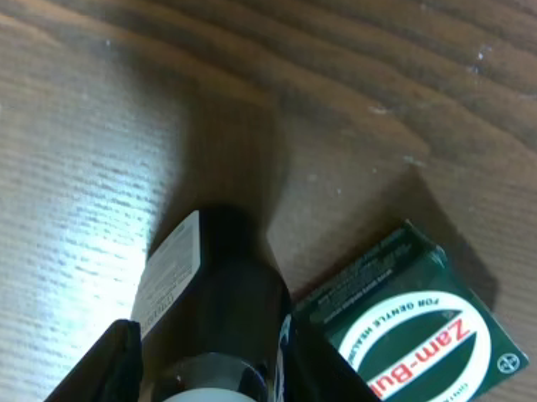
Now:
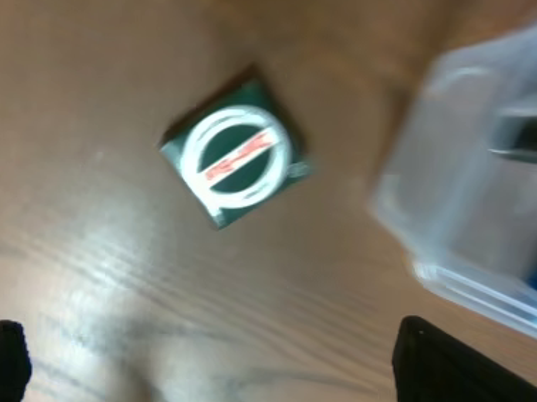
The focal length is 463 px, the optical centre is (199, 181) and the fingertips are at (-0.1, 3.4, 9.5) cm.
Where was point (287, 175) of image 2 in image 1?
[497, 370]
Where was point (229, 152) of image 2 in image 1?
[406, 354]
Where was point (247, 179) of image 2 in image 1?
[438, 385]
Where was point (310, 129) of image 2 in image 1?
[497, 268]
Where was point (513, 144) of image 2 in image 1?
out of view
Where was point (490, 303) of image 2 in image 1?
out of view
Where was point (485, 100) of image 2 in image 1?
out of view
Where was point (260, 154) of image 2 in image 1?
[455, 348]
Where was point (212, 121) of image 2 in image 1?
[379, 314]
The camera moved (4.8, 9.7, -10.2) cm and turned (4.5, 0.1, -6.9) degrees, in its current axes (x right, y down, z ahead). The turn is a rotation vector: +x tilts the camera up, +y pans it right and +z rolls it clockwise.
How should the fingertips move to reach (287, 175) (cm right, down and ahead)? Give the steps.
In image 1: (497, 370)
Lens distortion: small
With the camera's turn undone = (497, 370) rotated by (-4.5, -0.1, 6.9) degrees = (480, 450)
Parallax in y = 450 - 175 = 275 px
Pixels from centre = 450 - 181 = 269 px
Depth = (focal length * move down - pixels from centre * move ahead) / parallax = (463 * 9.7 - 269 * (-10.2)) / 275 = (4491.1 - (-2743.8)) / 275 = 7234.9 / 275 = 26.3 cm
Right of the camera = (x - centre x) * depth / focal length = (287 - 199) * 26.3 / 463 = 5.0 cm
Down from the camera = (y - centre y) * depth / focal length = (175 - 181) * 26.3 / 463 = -0.3 cm
From the fingertips = (right, down, depth) - fingertips = (5.0, -0.3, 26.3) - (-0.1, 3.4, 9.5) = (5.1, -3.7, 16.8) cm
Would the fingertips close on that exact spot? no
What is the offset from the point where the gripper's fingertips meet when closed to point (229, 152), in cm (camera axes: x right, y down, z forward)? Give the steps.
In image 1: (406, 354)
Lens distortion: small
With the camera's turn undone = (406, 354) rotated by (-4.5, -0.1, 6.9) degrees = (387, 421)
Parallax in y = 421 - 152 = 269 px
Pixels from centre = 421 - 181 = 240 px
Depth = (focal length * move down - pixels from centre * move ahead) / parallax = (463 * 9.7 - 240 * (-10.2)) / 269 = (4491.1 - (-2448)) / 269 = 6939.1 / 269 = 25.8 cm
Right of the camera = (x - centre x) * depth / focal length = (229 - 199) * 25.8 / 463 = 1.7 cm
Down from the camera = (y - centre y) * depth / focal length = (152 - 181) * 25.8 / 463 = -1.6 cm
From the fingertips = (right, down, depth) - fingertips = (1.7, -1.6, 25.8) - (-0.1, 3.4, 9.5) = (1.8, -5.0, 16.3) cm
Would the fingertips close on that exact spot? no
